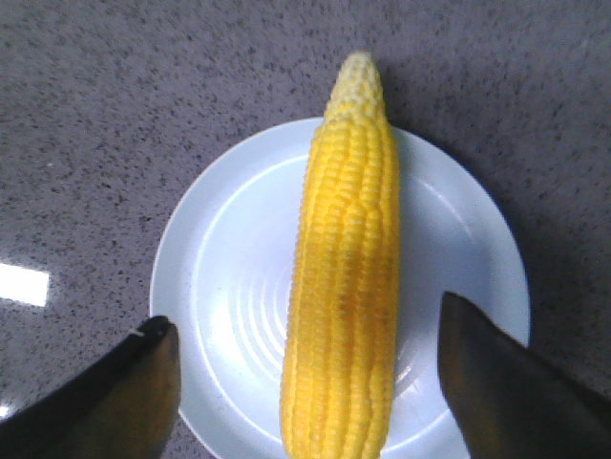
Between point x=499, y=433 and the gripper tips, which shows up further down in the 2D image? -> point x=499, y=433
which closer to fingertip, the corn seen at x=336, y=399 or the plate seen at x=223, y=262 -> the corn
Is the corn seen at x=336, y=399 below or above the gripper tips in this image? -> below
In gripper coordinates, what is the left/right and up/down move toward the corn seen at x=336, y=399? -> right: 10 mm, down: 64 mm
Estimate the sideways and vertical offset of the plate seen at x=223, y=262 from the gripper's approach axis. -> left: 47 mm, down: 42 mm
